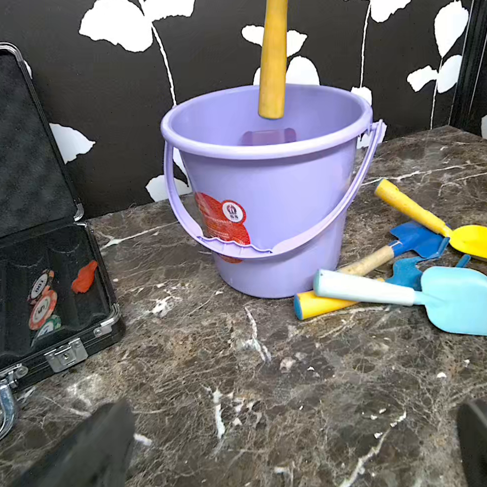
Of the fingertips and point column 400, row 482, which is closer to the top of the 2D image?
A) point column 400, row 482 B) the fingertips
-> B
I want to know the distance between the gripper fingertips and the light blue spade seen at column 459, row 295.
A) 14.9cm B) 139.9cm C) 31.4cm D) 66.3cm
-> C
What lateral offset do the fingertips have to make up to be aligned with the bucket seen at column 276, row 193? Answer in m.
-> 0.014m left
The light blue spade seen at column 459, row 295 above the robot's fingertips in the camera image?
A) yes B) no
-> A
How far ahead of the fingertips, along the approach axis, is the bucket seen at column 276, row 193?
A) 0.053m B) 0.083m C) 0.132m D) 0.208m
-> D
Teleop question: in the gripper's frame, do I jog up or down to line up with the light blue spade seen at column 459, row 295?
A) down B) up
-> A
